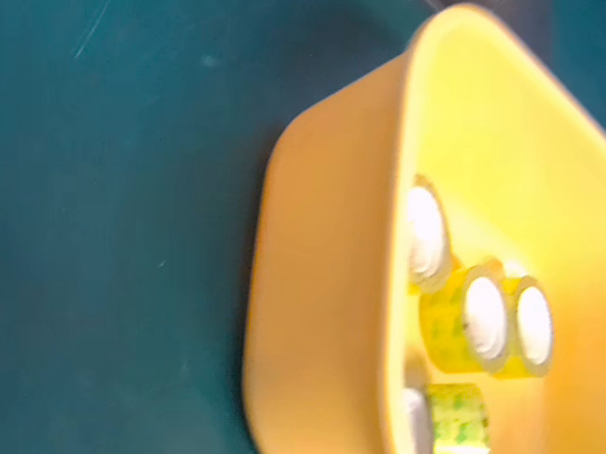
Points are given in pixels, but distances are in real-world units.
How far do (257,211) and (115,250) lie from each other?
0.220 ft

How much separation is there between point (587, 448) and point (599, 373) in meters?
0.04

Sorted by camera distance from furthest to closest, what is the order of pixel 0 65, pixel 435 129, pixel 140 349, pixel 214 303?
pixel 435 129 > pixel 214 303 > pixel 140 349 > pixel 0 65

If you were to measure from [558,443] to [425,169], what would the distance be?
0.15m

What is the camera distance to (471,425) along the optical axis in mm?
261

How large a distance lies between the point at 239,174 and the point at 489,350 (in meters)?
0.15

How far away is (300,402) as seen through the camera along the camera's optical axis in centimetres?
19.3

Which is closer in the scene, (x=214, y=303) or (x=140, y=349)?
(x=140, y=349)

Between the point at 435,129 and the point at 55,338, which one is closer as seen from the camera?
the point at 55,338

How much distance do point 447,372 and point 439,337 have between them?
22 millimetres

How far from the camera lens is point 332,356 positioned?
186 millimetres

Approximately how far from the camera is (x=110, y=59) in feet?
0.63

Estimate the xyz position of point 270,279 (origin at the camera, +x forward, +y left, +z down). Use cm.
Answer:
(21.2, 1.1, 1.6)

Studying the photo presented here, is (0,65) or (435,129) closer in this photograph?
(0,65)

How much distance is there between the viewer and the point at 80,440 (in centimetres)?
16.3

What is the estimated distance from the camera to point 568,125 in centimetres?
29.8

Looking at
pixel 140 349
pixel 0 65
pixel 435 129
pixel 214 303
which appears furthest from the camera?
pixel 435 129

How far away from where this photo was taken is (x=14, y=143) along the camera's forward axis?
161 mm

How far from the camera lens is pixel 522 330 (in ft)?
1.11

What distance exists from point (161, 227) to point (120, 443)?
0.214 ft

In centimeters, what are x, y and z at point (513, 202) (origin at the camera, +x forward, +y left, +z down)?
(34.4, -8.7, -0.8)

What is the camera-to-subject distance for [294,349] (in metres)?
0.20

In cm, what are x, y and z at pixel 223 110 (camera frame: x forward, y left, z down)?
(23.1, 2.9, -3.8)
